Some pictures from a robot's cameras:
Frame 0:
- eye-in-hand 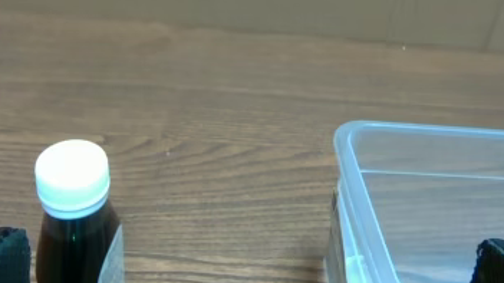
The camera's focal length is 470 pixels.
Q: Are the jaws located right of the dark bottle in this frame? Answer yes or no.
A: yes
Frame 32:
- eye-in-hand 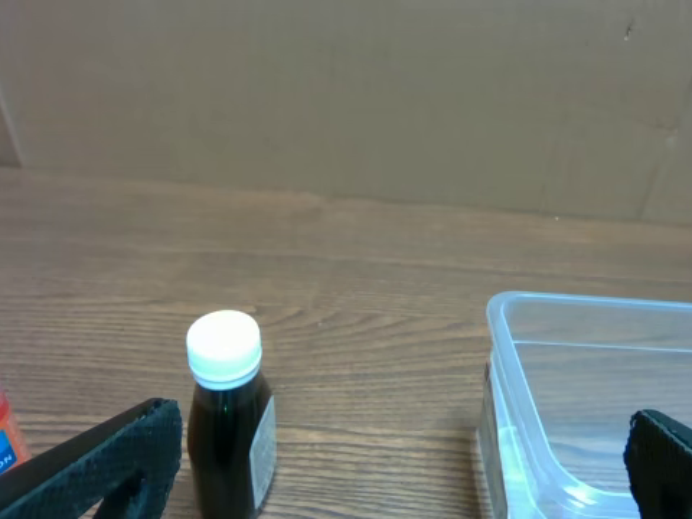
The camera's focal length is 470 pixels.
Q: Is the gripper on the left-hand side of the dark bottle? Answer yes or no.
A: no
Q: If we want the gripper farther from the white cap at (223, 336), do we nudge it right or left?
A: right
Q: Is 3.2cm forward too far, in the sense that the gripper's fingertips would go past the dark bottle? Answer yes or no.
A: no
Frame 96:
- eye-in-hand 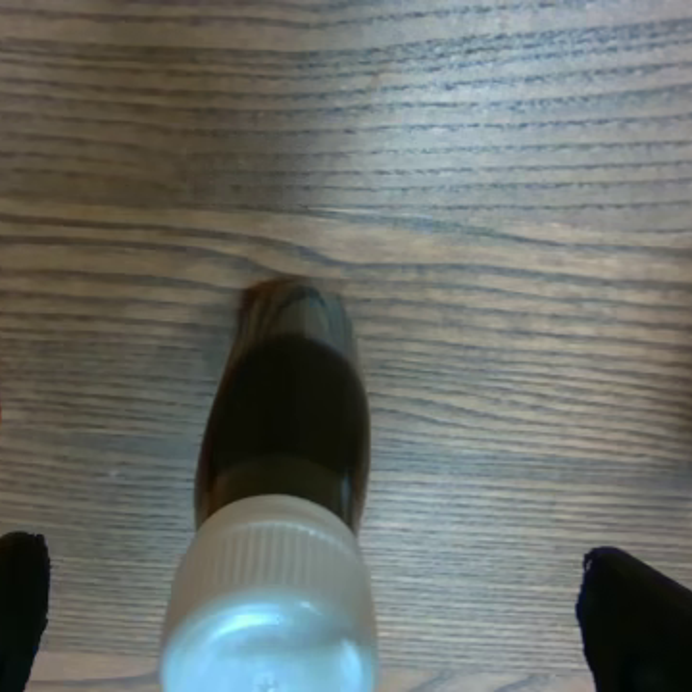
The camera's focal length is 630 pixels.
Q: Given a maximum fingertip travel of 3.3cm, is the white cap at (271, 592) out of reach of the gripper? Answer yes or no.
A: no
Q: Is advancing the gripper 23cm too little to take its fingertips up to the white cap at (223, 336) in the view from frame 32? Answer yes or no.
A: no
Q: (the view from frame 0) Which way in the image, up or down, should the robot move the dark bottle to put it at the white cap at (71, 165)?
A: up
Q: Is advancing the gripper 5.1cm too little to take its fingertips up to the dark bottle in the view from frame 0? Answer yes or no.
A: yes
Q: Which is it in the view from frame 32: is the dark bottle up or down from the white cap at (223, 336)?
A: down
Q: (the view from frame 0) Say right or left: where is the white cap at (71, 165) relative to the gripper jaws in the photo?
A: left
